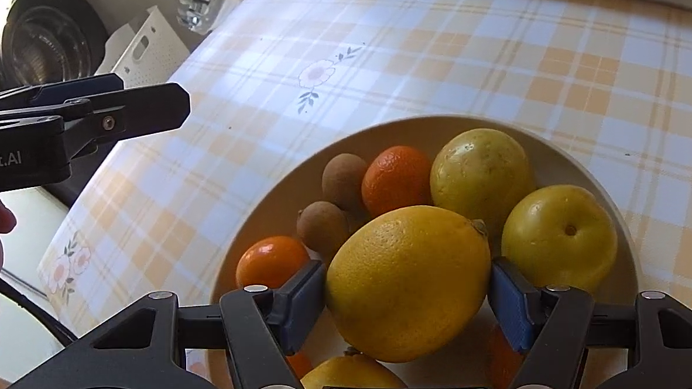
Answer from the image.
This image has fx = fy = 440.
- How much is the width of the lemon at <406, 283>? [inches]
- About 2.0 in.
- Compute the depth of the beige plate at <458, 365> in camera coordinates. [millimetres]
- About 169 mm.
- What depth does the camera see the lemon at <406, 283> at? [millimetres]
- About 113 mm.
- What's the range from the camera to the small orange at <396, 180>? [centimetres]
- About 19.8 cm.
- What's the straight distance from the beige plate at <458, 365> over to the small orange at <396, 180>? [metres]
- About 0.086 m.
